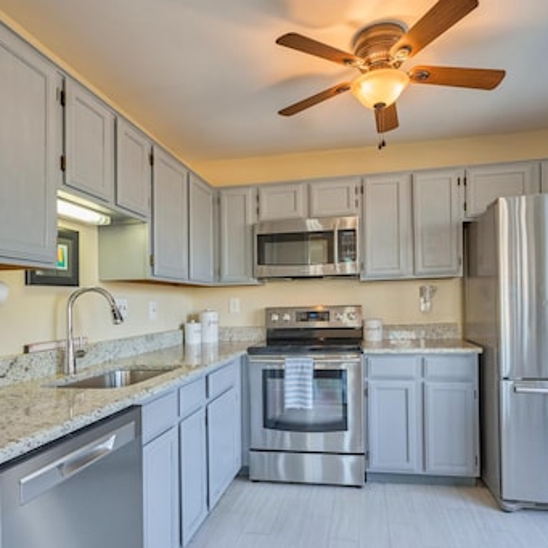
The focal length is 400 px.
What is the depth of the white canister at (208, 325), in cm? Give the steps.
Edge pixels: (208, 310), (209, 344)
Actual span: about 28.3 cm
Span in the image = sqrt((209 - 208)^2 + (344 - 310)^2) = 34 px
Depth = focal length * actual span / span in the image = 400 * 28.3 / 34 = 332.9 cm
